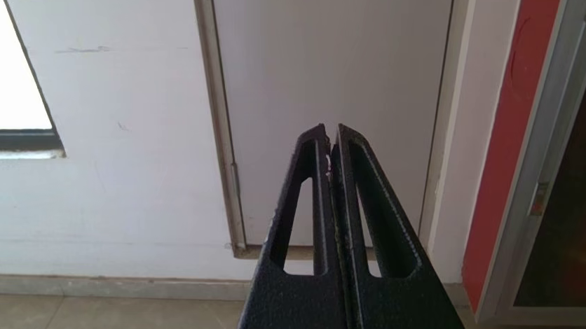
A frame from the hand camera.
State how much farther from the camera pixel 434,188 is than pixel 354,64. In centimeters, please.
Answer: Approx. 17.6 cm.
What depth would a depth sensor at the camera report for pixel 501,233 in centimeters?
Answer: Approx. 101.0 cm.
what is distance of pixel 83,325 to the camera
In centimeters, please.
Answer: Approx. 144.1 cm.
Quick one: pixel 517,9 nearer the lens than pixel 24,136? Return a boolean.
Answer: True
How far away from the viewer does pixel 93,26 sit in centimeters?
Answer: Approx. 101.4 cm.
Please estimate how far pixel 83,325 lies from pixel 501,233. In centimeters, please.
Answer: Approx. 125.4 cm.
